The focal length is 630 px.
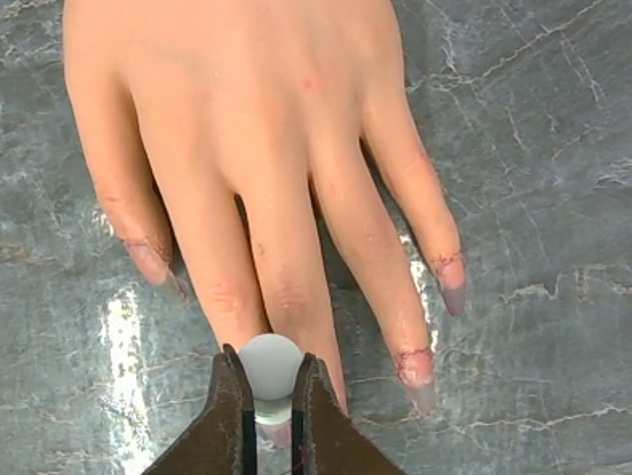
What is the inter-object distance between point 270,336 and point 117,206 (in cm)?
6.1

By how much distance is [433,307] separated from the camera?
0.189 meters

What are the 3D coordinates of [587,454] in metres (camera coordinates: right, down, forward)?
(0.084, 0.067, 0.191)

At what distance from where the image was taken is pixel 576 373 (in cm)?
18.9

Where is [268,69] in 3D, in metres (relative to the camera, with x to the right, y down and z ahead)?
(-0.011, -0.039, 0.148)

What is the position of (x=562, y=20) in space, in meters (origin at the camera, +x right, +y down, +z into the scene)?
(0.069, -0.060, 0.182)

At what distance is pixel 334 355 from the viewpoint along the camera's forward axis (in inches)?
6.81

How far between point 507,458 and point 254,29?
5.68 inches

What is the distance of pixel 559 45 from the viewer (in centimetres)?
18.3

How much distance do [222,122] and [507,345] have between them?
10.7cm

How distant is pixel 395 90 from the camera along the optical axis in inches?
6.38

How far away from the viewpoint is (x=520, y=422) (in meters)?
0.191

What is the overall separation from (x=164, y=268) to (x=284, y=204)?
1.82 inches

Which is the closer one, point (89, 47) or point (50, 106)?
point (89, 47)

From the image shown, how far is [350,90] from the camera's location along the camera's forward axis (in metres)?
0.156

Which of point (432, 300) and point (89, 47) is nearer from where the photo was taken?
point (89, 47)

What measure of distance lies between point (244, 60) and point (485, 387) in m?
0.118

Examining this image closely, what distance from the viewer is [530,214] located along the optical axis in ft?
0.611

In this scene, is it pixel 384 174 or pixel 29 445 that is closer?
pixel 384 174

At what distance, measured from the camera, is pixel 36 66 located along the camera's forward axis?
188 mm
